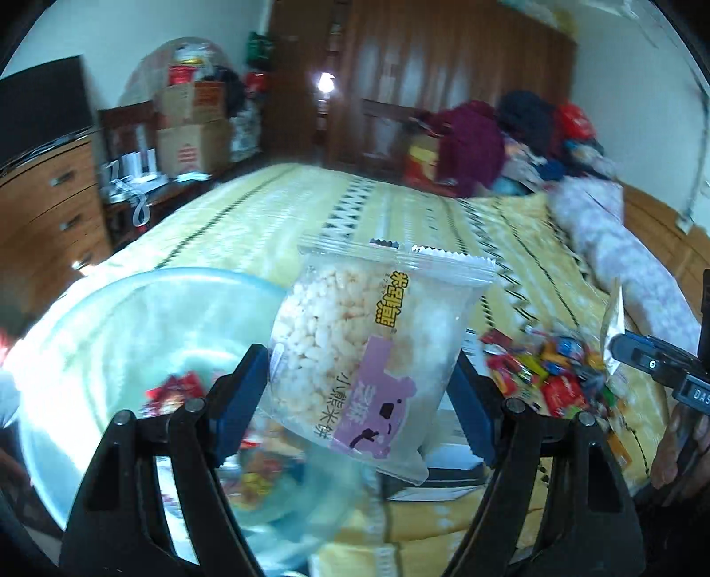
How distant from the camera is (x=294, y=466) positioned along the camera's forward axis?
23.6 cm

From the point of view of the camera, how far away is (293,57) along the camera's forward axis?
5.948 ft

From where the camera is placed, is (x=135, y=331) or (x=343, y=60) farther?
(x=343, y=60)

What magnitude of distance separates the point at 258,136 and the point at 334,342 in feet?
9.18

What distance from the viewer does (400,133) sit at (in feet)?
5.76

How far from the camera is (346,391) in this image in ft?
0.32

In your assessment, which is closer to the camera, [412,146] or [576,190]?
[576,190]

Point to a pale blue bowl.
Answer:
[111, 311]

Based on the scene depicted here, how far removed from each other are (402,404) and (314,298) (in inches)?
2.21

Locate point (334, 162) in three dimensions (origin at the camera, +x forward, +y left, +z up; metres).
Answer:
(2.022, 0.127, 0.958)

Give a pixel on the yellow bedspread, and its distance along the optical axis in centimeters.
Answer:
(400,213), 93.4 centimeters

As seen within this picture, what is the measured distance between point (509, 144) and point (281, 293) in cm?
178.5

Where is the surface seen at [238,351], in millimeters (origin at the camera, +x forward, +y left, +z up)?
(355, 157, -97)

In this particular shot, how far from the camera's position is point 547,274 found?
0.76 meters

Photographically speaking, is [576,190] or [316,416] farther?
[576,190]

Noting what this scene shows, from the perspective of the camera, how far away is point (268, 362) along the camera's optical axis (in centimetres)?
11.0

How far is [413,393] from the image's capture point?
0.308 ft

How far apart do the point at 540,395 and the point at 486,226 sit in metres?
0.81

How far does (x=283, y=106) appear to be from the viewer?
2108 mm

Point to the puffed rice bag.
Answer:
(364,360)
